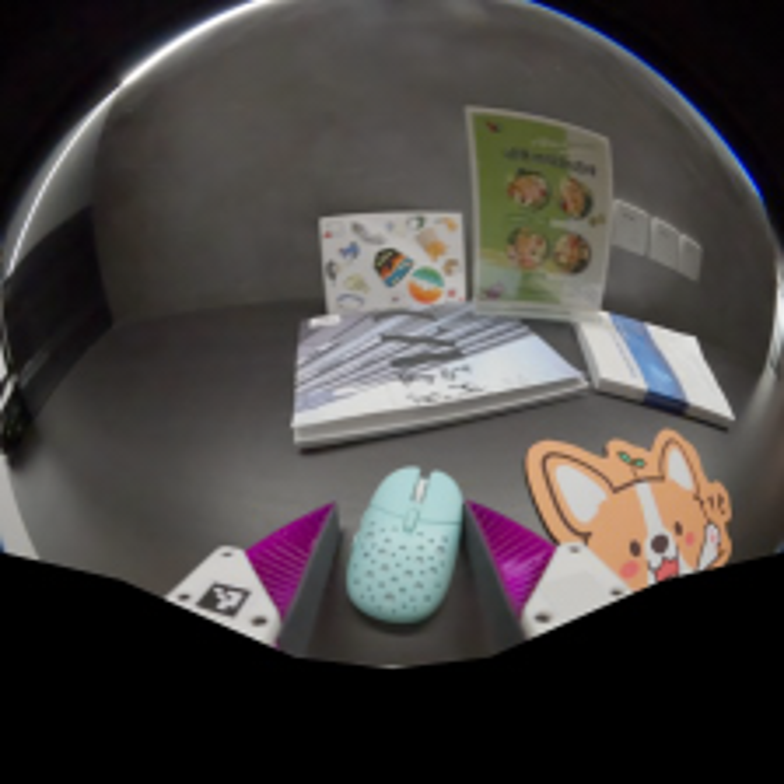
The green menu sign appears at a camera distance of 29.8 cm.
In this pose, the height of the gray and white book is 2.4 cm.
